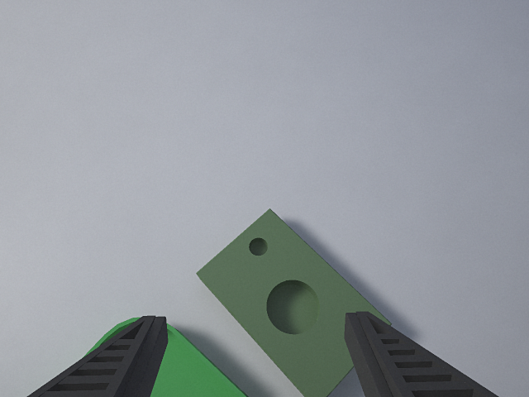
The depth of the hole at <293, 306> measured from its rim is 1 cm.
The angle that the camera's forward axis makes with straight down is 26°.
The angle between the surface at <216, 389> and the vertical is 90°.
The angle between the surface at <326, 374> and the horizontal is 0°.
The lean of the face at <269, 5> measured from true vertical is 90°.
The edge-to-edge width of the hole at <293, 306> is 2 cm.
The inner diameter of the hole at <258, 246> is 1 cm.
